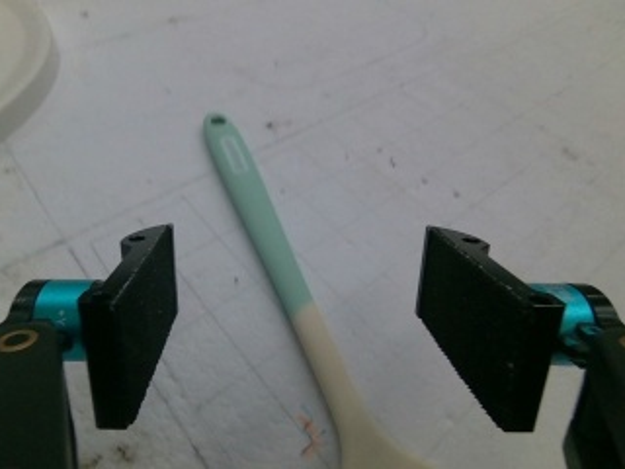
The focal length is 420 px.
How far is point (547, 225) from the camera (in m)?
0.175
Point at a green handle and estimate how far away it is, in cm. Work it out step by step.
Position in the image: (235, 167)
Edge pixels: (243, 220), (273, 206)
Size in the image = √((273 - 243)² + (220 - 206)²) = 33 px
True size ≈ 1.3 cm
Depth = focal length × true size / size in the image = 420 × 1.3 / 33 = 16.5 cm
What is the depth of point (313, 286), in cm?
14.7
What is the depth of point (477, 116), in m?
0.221
